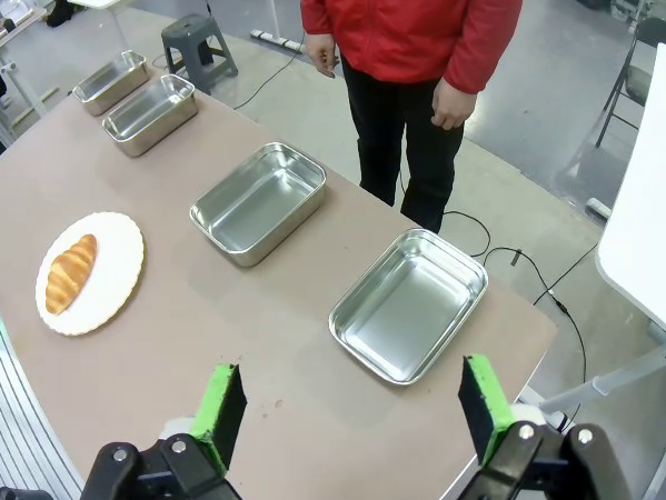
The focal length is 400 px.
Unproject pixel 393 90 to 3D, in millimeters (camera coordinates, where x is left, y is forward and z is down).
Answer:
(-158, 998, -422)

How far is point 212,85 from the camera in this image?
7.378 feet

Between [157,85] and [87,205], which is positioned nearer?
[87,205]

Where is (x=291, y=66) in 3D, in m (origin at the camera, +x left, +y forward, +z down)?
(0.253, 2.303, -1.139)

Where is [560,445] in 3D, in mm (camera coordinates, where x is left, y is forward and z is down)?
(-60, 85, 51)

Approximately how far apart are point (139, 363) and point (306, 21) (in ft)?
2.725

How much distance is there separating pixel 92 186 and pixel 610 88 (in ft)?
9.628

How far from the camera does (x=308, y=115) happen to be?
2049 mm

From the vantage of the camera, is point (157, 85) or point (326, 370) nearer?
point (326, 370)

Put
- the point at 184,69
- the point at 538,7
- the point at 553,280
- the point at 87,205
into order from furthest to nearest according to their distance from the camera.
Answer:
the point at 538,7 → the point at 184,69 → the point at 553,280 → the point at 87,205

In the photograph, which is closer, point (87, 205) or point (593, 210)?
point (87, 205)

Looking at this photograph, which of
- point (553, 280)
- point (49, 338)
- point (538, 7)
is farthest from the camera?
point (538, 7)

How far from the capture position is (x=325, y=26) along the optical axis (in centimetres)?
85.8

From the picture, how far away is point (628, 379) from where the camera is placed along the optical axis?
0.709 meters

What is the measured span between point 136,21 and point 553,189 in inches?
142.87

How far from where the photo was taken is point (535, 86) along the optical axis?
2103mm

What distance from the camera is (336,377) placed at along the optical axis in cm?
47.1

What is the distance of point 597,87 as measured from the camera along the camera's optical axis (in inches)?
83.33

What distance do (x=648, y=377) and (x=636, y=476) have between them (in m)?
0.398

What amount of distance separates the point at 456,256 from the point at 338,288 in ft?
0.525

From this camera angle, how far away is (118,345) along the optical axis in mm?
508

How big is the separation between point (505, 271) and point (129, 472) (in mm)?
1597

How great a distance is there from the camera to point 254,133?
2.290 ft
